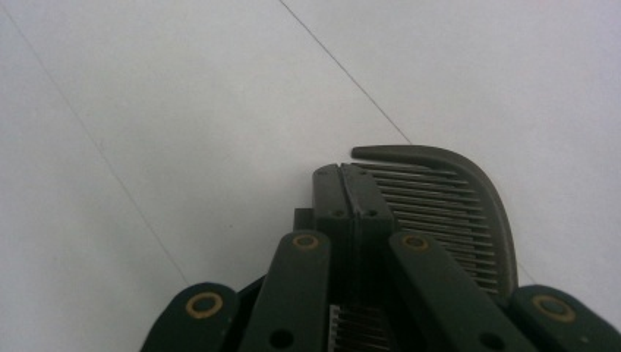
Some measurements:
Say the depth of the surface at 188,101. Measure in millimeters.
It's roughly 122mm from the lens.
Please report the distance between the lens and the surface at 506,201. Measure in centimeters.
About 10.9cm.
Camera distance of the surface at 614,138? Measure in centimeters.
11.1cm.
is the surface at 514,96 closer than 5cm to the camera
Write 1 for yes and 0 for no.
0
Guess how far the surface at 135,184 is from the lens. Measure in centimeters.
Close to 11.8cm.
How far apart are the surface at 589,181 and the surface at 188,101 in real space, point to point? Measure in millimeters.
147mm or so.
